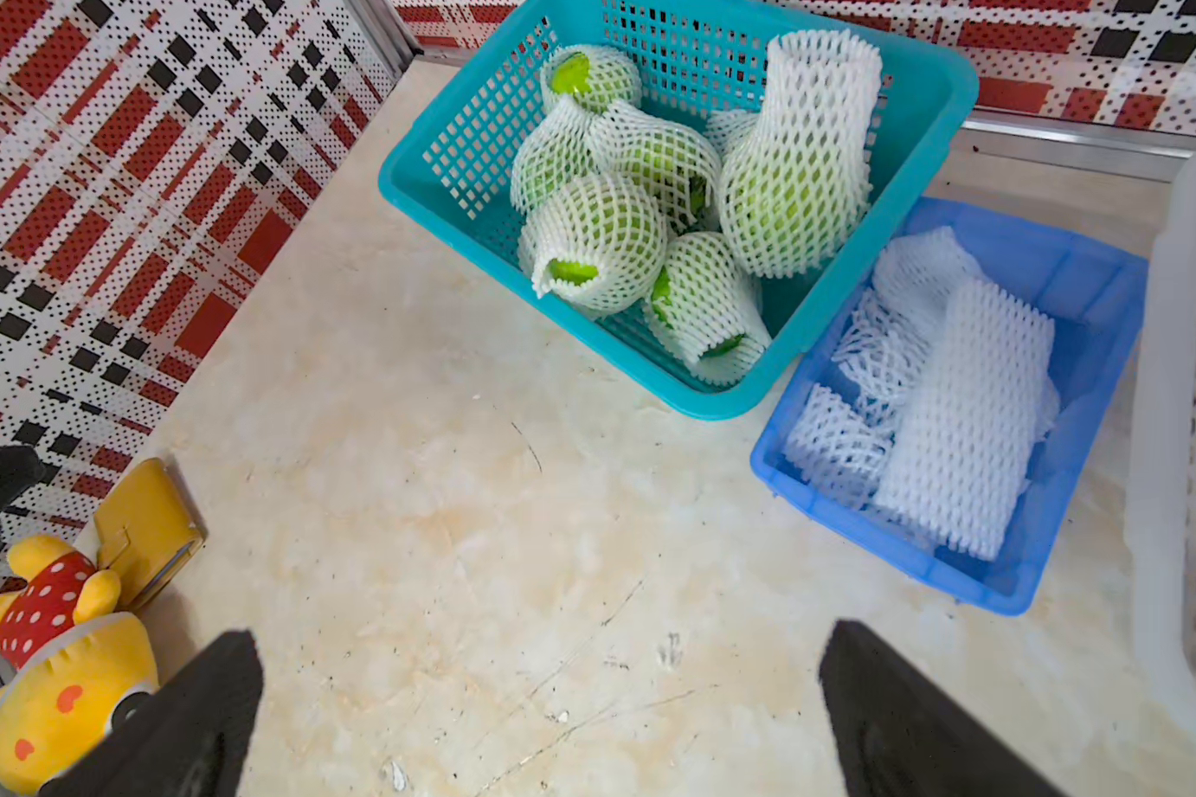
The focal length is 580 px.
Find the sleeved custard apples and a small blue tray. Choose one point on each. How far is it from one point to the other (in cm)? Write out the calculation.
Sleeved custard apples: at (599, 243), depth ≈ 33.7 cm
Small blue tray: at (1094, 279), depth ≈ 32.0 cm
Difference across the image ≈ 27.2 cm
Depth difference = 33.7 − 32.0 = 1.7 cm
Straight-line distance = √(difference across the image² + depth difference²) = √(27.2² + 1.7²) = 27.3 cm
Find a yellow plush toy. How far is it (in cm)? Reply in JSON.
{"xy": [68, 692], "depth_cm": 40.6}
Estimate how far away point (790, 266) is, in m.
0.353
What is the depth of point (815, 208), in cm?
32.6
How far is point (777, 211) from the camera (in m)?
0.334
